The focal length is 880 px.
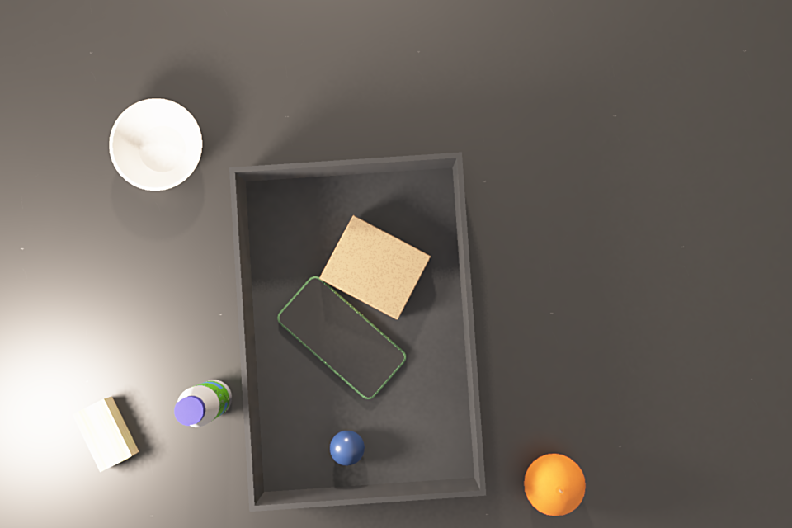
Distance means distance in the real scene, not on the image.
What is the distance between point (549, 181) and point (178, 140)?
17.63 inches

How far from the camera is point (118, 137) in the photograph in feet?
3.395

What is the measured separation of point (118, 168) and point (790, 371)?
32.59 inches

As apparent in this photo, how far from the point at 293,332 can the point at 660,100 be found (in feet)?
1.711

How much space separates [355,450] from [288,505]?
0.096 meters

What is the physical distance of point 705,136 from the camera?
1.062m

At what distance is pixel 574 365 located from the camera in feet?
3.443

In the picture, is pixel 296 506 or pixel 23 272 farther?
pixel 23 272

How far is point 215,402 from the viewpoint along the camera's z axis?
0.957 metres

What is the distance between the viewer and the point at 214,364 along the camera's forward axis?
1.048m

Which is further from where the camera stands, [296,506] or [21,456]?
[21,456]

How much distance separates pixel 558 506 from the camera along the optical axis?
983mm

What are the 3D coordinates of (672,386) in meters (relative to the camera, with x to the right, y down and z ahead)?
(0.329, 0.146, 1.049)

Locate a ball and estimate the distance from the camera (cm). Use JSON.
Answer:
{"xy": [346, 448], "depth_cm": 100.2}

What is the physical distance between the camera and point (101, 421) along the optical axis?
1015 mm

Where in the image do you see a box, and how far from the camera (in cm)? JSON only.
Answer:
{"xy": [374, 267], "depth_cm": 102.0}

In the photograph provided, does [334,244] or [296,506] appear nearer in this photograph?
[296,506]

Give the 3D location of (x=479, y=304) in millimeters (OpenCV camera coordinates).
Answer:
(100, 49, 1052)

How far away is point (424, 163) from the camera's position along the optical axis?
101.1 centimetres
